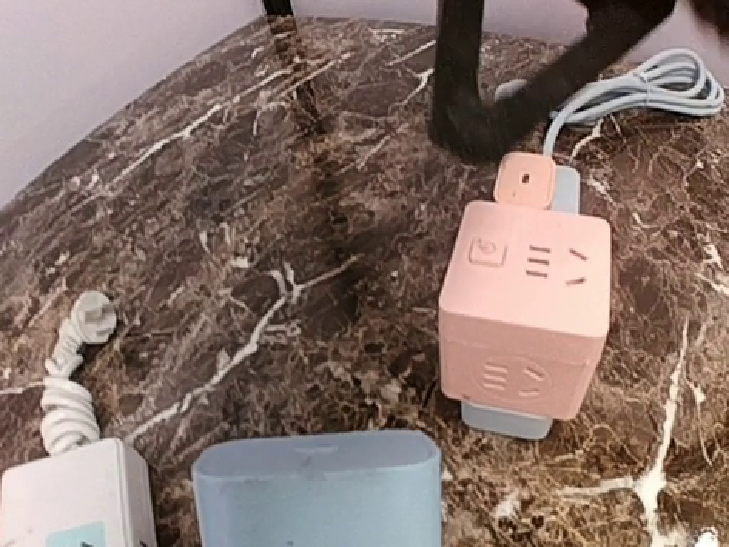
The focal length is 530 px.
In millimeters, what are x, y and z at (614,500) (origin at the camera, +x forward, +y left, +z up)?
(199, -111, -96)

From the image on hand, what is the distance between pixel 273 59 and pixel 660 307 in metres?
0.471

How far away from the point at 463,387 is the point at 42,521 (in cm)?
20.0

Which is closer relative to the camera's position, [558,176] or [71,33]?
[558,176]

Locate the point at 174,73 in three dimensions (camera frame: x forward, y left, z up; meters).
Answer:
(0.589, 0.227, 0.249)

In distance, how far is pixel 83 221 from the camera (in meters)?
0.403

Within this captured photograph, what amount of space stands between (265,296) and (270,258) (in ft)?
0.106

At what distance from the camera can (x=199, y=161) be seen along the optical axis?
16.99 inches

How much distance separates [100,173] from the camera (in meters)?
0.455

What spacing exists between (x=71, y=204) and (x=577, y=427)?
437 mm

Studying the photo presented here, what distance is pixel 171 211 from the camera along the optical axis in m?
0.387

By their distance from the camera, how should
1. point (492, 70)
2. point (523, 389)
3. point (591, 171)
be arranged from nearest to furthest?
point (523, 389), point (591, 171), point (492, 70)

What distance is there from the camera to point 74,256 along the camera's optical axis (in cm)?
37.2

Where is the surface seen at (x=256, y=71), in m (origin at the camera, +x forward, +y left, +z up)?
(0.542, 0.114, 0.221)

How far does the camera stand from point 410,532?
0.250 ft

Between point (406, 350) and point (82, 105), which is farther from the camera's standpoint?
point (82, 105)

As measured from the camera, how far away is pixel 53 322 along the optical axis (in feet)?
1.068

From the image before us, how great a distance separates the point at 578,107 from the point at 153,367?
350 mm

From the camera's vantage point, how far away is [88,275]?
354 mm

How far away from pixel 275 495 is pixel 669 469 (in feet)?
0.678

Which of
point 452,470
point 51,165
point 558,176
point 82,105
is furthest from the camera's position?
point 82,105

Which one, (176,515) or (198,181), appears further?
(198,181)

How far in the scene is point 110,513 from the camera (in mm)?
195
